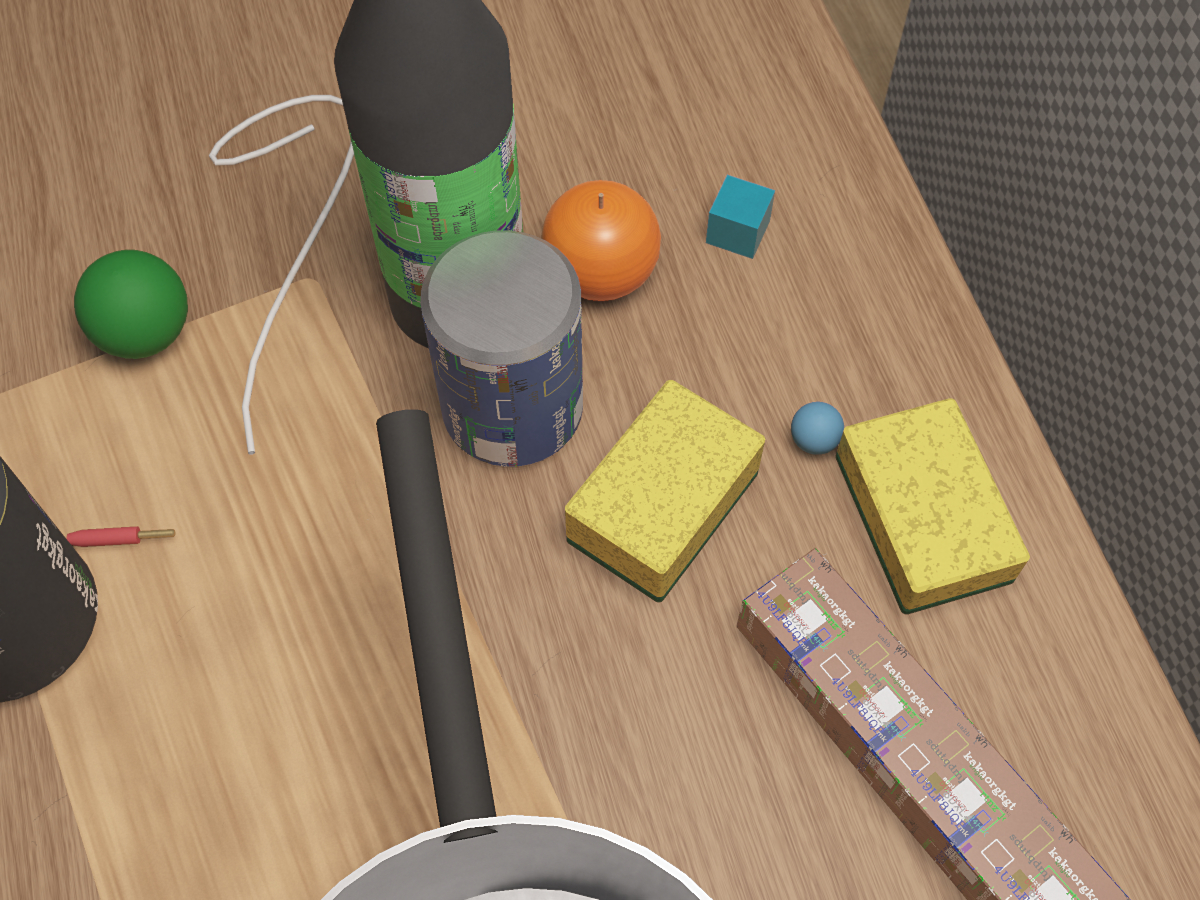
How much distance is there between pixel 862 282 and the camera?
0.80 m

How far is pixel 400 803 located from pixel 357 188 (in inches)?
13.97

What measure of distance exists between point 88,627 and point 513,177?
0.968ft

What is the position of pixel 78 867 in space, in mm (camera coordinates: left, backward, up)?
(235, -651, -188)

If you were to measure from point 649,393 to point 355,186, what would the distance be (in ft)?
0.70

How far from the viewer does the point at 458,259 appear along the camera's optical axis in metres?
0.67

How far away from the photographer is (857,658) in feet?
2.16

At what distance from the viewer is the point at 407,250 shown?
699 mm

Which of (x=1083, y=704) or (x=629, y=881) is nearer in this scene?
(x=629, y=881)

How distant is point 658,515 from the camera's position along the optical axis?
0.69 metres

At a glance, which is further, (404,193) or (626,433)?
(626,433)

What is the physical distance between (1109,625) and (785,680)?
0.535ft

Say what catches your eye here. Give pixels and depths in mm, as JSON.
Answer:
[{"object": "sponge", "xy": [663, 490], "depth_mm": 695}, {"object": "ball", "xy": [817, 428], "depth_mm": 727}]

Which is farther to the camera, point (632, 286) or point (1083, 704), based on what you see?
point (632, 286)

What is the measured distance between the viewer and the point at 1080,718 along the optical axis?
0.68 meters

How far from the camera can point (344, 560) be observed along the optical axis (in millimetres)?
721

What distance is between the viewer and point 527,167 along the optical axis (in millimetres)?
834

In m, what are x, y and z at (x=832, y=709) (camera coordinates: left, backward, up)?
(-0.105, -0.653, -0.117)
